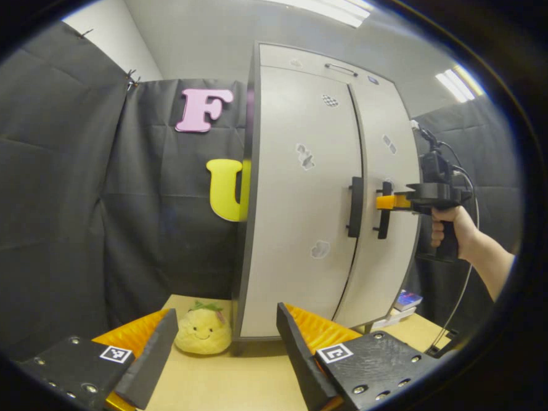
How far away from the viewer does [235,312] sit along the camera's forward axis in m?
0.446

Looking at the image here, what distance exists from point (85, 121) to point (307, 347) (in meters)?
1.067

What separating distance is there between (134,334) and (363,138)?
581mm

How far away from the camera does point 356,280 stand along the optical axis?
0.467m

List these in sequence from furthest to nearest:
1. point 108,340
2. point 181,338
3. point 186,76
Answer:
point 186,76
point 181,338
point 108,340

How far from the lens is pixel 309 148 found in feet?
1.400

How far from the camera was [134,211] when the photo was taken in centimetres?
70.8

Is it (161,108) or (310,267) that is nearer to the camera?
(310,267)

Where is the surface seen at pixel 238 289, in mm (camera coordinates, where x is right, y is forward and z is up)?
(-74, 424, -228)

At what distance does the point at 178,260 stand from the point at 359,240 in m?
0.743

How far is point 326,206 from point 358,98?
385 millimetres

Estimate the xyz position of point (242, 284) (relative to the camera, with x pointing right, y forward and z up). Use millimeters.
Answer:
(-63, 405, -201)

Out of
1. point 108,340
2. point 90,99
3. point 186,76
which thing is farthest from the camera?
point 186,76

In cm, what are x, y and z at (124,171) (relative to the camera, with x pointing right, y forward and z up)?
(-66.6, 69.3, 18.8)

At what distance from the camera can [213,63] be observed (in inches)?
69.26

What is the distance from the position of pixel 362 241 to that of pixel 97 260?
101.9 cm

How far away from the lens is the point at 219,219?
0.827 meters

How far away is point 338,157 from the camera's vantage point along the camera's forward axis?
44.2cm

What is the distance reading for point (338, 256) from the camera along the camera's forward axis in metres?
0.451

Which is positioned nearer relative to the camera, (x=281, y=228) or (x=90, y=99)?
(x=281, y=228)

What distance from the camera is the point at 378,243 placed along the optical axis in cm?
47.3

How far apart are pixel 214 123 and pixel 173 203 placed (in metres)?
0.482

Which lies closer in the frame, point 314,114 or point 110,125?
point 314,114
